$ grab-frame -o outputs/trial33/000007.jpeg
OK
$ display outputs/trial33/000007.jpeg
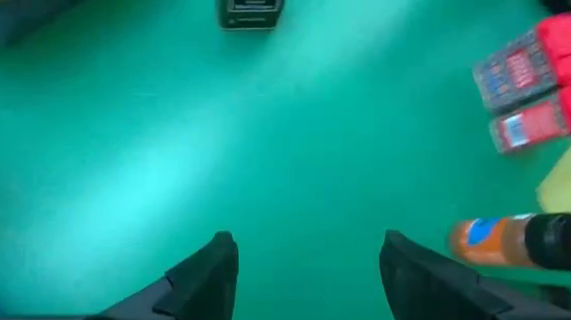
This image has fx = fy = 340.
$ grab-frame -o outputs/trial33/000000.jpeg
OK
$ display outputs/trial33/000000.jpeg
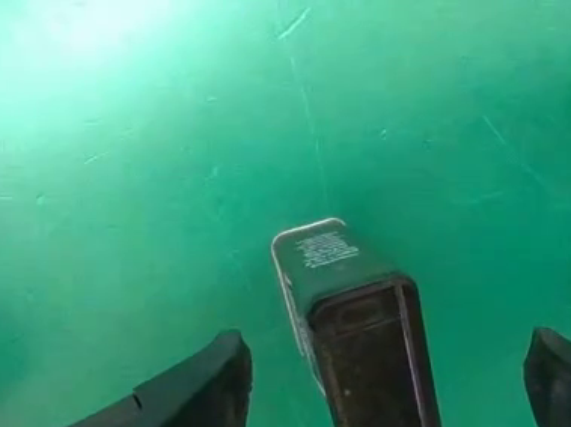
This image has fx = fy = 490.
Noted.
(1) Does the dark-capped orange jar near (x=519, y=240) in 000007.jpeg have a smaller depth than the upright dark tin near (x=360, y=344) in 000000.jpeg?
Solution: No
